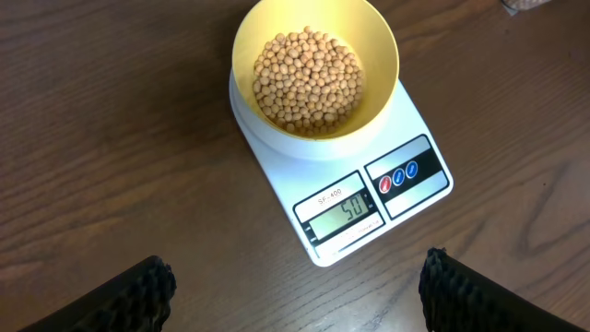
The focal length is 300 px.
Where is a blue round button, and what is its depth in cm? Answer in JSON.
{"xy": [412, 166], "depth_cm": 27.2}
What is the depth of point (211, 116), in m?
0.284
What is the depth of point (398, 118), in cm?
27.4
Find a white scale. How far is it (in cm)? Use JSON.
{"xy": [348, 195], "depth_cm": 26.3}
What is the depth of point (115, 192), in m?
0.266
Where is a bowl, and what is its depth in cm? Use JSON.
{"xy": [348, 18], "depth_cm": 23.5}
